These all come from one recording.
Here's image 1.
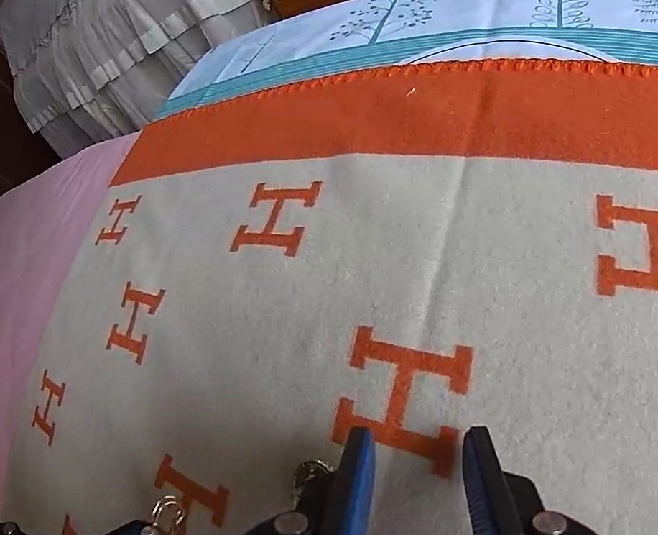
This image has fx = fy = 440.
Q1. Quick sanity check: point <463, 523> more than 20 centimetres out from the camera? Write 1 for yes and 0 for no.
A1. 0

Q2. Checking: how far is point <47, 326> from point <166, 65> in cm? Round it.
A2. 118

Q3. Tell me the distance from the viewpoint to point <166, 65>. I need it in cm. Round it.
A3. 123

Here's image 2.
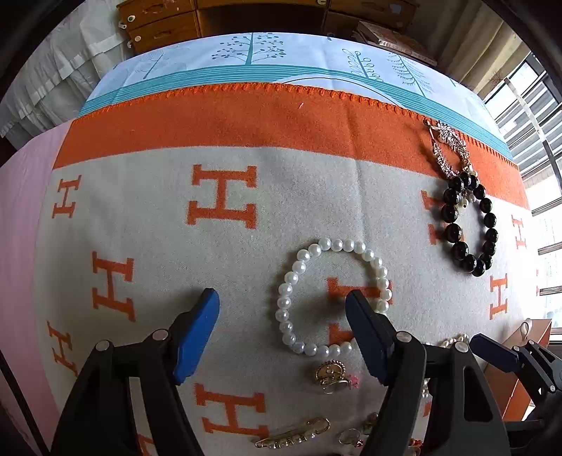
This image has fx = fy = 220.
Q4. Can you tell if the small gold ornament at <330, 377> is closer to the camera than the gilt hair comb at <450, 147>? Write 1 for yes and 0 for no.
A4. 1

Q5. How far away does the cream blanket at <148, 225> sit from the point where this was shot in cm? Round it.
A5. 13

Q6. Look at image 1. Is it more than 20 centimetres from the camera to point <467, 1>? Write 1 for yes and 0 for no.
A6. 1

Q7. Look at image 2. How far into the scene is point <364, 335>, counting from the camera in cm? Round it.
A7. 9

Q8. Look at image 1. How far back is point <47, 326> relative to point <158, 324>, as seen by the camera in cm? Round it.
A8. 8

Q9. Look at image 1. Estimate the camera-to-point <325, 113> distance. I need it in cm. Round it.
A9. 25

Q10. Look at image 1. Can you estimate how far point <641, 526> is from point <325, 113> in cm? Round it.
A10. 25

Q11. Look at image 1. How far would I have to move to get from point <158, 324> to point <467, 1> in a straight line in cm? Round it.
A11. 29

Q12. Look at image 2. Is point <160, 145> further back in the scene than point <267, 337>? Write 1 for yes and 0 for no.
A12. 1

